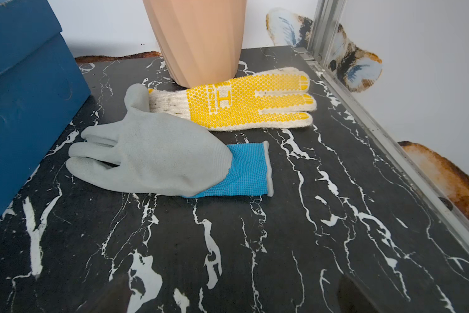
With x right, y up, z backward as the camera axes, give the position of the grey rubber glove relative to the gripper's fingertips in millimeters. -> (-62, 54, -106)
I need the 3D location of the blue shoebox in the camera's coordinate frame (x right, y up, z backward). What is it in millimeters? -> (-209, 64, -201)
